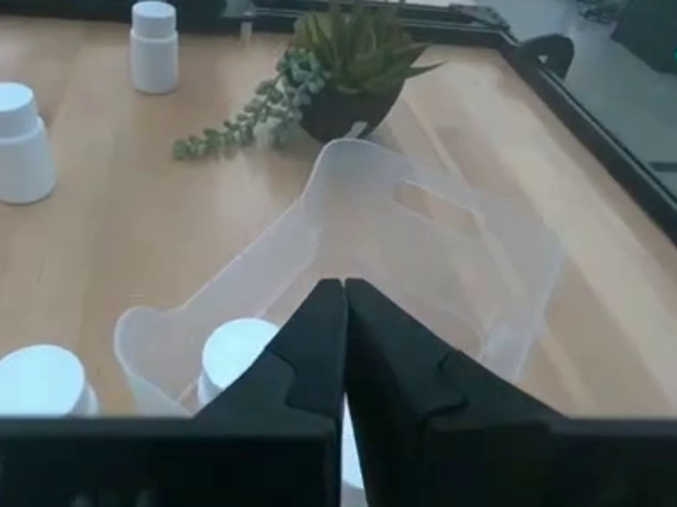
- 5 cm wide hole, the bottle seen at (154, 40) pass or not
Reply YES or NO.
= YES.
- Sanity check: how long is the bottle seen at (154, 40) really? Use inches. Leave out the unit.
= 3.0
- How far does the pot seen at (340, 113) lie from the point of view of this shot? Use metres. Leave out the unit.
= 0.437
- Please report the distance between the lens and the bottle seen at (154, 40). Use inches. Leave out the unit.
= 18.3
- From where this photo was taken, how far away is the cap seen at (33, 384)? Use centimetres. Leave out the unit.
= 20.0
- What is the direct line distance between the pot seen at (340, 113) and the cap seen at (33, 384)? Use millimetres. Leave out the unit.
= 307
